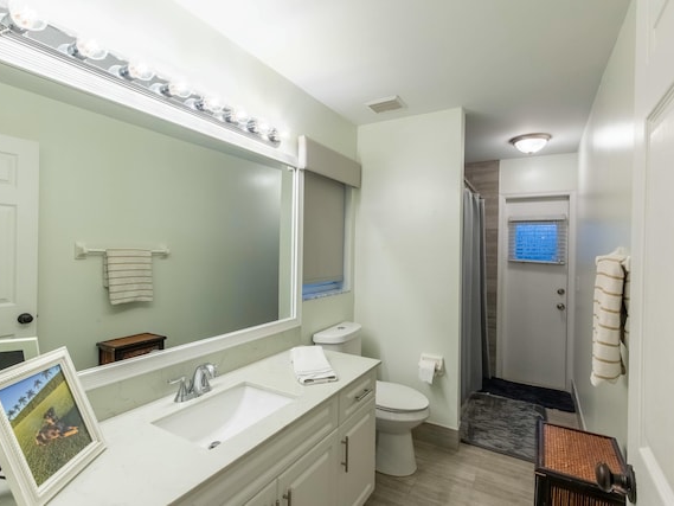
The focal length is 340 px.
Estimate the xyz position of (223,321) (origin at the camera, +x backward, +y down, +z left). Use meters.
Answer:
(-1.72, 0.34, 0.56)

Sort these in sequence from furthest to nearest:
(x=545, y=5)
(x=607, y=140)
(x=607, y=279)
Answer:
(x=607, y=140), (x=545, y=5), (x=607, y=279)

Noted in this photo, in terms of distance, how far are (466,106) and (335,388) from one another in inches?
81.2

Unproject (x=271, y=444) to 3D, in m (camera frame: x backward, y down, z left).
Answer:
(-1.16, 0.65, 0.22)

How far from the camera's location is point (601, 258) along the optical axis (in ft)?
4.15

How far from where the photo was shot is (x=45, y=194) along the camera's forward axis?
112cm

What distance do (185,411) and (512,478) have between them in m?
2.02

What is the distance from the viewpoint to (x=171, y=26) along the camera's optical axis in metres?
1.46

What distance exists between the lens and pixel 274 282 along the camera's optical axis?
2.08m

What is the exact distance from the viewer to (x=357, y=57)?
73.0 inches

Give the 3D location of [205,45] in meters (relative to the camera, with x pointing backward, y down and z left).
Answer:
(-1.61, -0.96, 0.61)

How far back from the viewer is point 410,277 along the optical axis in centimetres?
261

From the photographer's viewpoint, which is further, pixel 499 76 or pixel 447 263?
pixel 447 263

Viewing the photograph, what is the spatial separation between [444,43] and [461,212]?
1.12 m

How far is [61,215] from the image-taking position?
1157mm

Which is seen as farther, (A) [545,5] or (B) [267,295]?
(B) [267,295]

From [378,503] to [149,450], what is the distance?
144 cm

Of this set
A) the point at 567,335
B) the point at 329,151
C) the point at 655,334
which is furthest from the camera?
the point at 567,335

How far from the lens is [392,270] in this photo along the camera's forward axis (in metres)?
2.68

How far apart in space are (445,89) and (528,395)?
2964mm

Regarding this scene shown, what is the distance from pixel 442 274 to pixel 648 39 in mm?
1859

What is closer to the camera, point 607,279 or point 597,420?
point 607,279

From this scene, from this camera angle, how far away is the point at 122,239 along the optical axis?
1331mm
